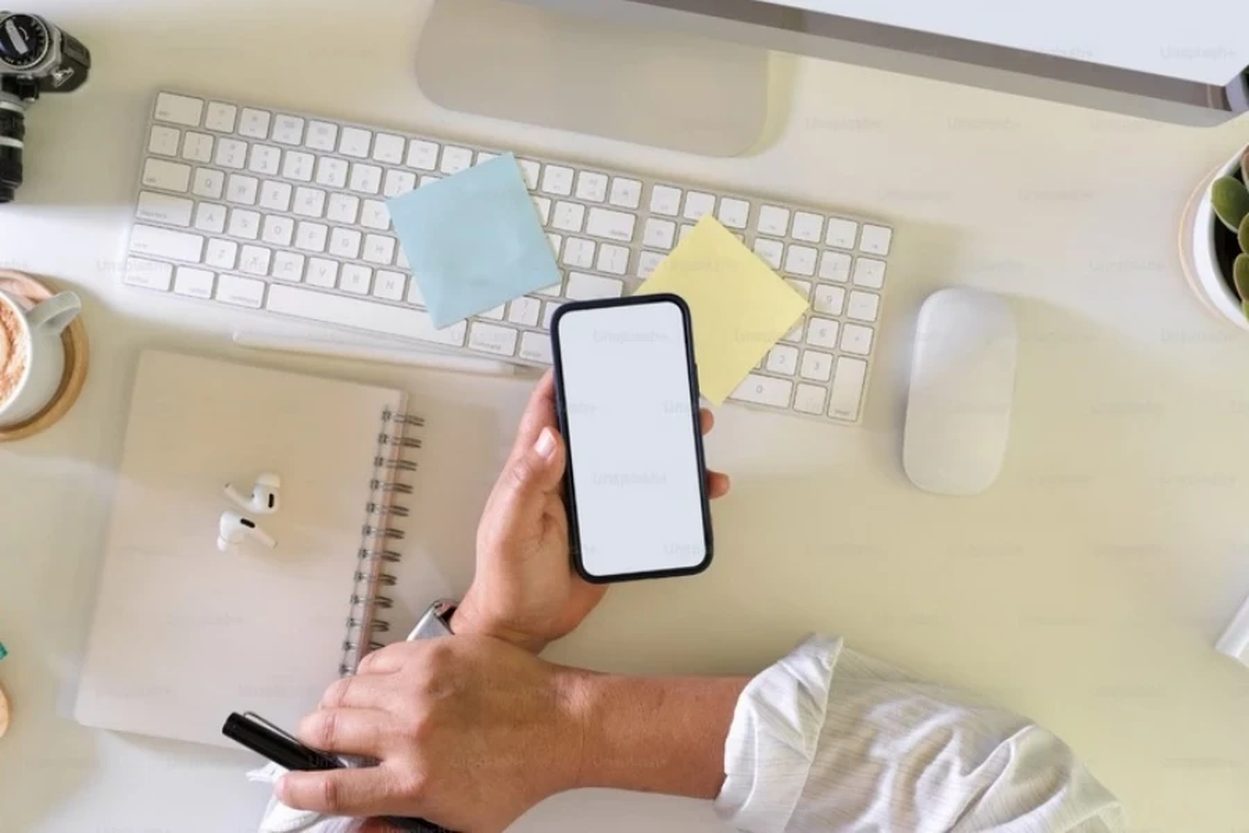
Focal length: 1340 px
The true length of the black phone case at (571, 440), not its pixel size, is fifteen centimetres.
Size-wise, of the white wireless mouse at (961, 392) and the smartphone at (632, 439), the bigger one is the smartphone.
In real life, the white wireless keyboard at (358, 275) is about forty-one centimetres long.
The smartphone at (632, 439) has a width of seven centimetres.
